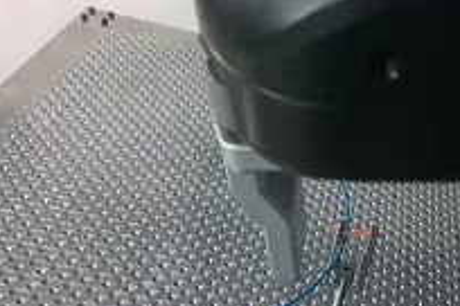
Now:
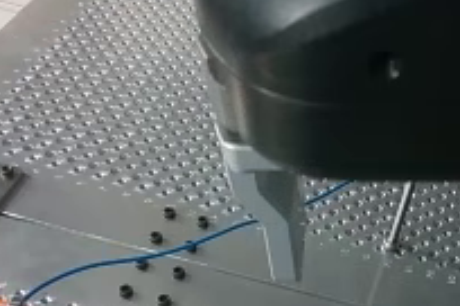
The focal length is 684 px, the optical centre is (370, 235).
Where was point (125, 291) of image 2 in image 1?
out of view
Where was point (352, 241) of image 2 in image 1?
out of view
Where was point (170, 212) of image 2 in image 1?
out of view
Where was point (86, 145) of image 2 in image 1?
out of view
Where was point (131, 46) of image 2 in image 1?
[48, 178]
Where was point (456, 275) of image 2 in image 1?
out of view
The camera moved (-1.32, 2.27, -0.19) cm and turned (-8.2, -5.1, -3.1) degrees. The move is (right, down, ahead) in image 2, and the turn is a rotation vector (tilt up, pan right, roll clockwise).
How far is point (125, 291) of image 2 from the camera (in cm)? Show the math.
In image 1: out of view, so can't triangulate
Estimated depth ≈ 53.9 cm
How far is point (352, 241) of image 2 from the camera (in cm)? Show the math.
In image 1: out of view, so can't triangulate
Estimated depth ≈ 62.4 cm
